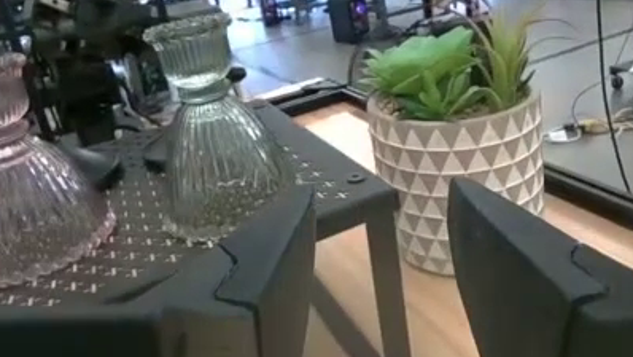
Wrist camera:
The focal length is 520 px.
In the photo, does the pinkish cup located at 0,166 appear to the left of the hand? yep
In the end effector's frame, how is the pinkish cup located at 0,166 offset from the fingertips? 15.9 cm to the left / 4.6 cm down / 10.7 cm forward
